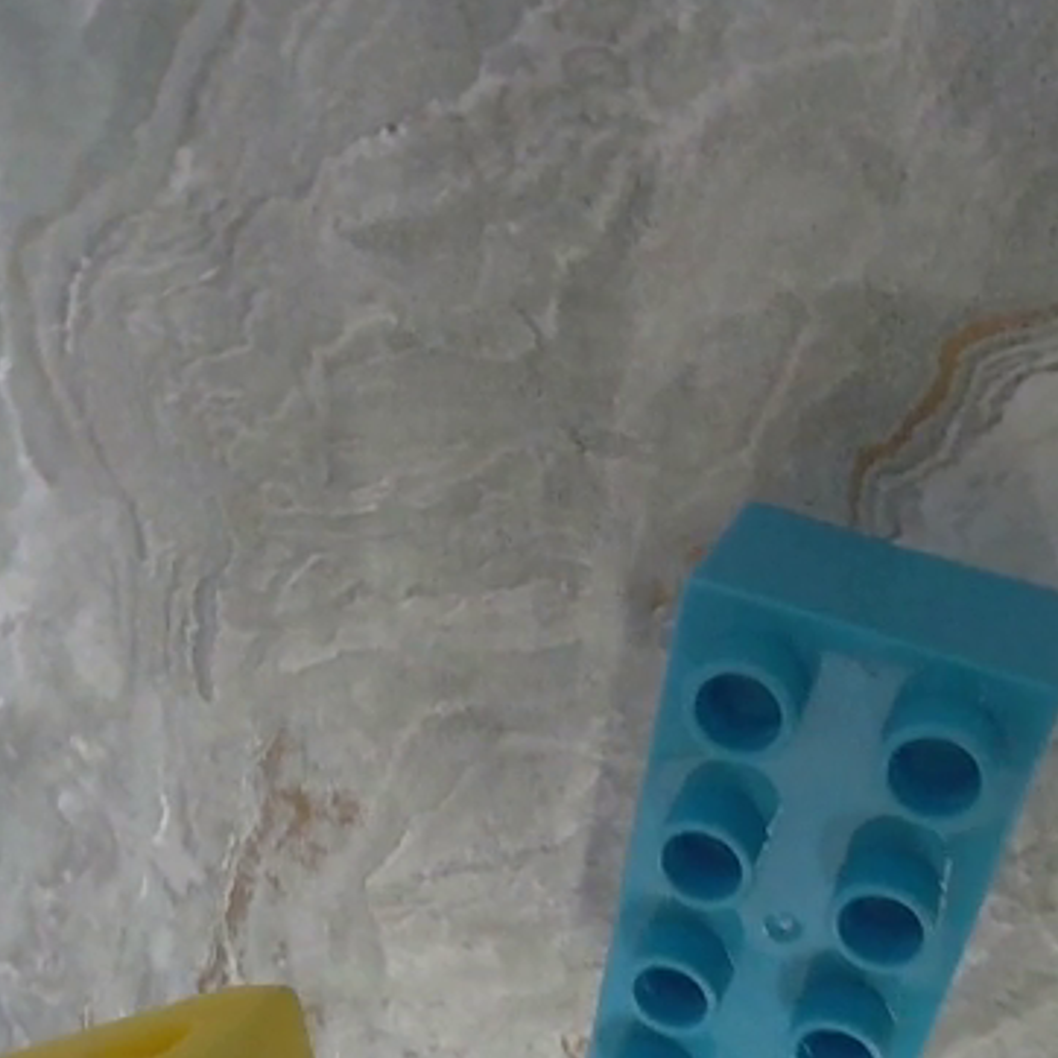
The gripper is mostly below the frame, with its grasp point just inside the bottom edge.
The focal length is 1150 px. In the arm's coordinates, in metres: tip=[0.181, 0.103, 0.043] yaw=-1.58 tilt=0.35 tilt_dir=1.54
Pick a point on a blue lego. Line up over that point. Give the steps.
Blue lego: at (860, 685)
Going straight down, the gripper lands at: (754, 926)
Offset right in the image ~ 0.009 m
Offset up in the image ~ 0.026 m
Image right, in the arm's axes = (cos(yaw), sin(yaw)) = (cos(-1.58), sin(-1.58)) = (-0.009, -1.000)
Image up, in the arm's axes = (-sin(yaw), cos(yaw)) = (1.000, -0.009)
Move = offset right * image right + offset up * image up = 0.009 * (-0.009, -1.000) + 0.026 * (1.000, -0.009) = (0.026, -0.009) m
Goal = tip + move = (0.181, 0.103) + (0.026, -0.009) = (0.207, 0.094) m
Distance to move = sqrt(0.026**2 + (-0.009)**2) = 0.028 m
Lined up already (within 0.02 m)? 0.028 >= 0.02, so no
